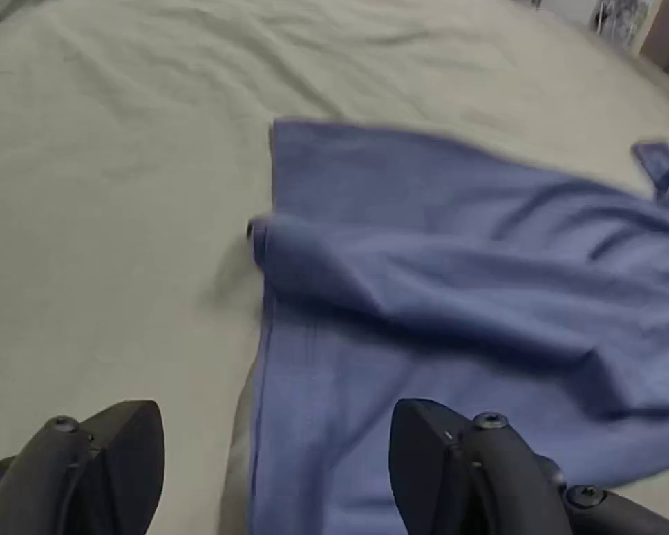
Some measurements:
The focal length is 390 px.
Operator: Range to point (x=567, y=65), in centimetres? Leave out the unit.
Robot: 57.1
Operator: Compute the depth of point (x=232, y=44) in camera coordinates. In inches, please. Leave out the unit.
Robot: 13.3
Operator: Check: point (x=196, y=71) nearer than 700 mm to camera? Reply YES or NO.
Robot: YES
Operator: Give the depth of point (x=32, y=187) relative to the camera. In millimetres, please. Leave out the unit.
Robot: 194
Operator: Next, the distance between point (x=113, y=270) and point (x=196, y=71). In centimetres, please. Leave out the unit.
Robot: 21.1
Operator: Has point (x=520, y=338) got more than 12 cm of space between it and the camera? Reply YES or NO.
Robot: YES
